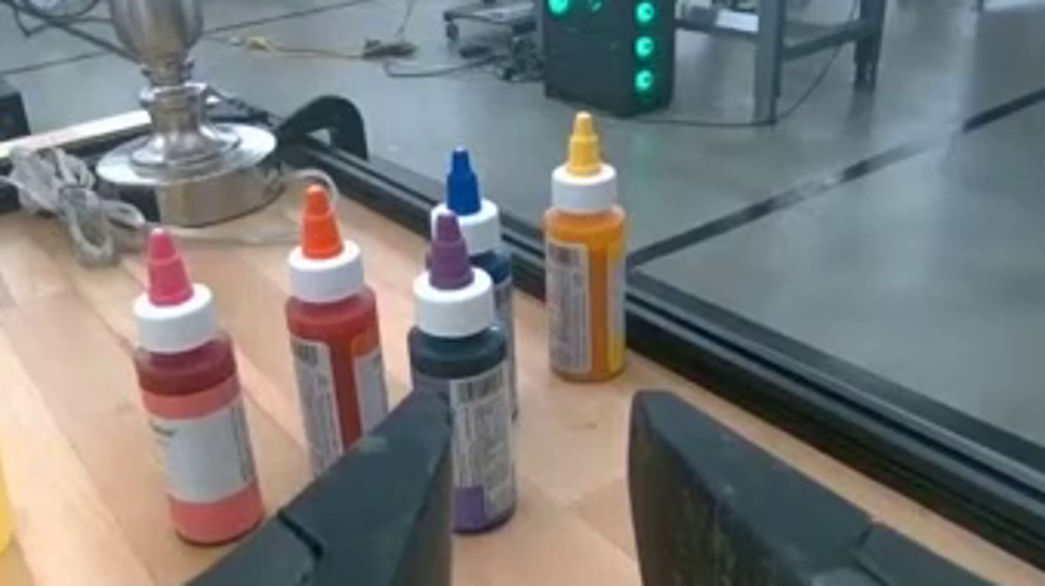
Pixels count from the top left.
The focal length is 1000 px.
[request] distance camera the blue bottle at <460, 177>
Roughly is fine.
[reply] 398 mm.
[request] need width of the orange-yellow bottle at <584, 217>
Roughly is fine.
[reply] 34 mm.
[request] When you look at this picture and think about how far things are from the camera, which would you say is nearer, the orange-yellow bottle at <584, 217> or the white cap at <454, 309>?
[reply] The white cap.
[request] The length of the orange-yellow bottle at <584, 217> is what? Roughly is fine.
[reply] 121 mm.
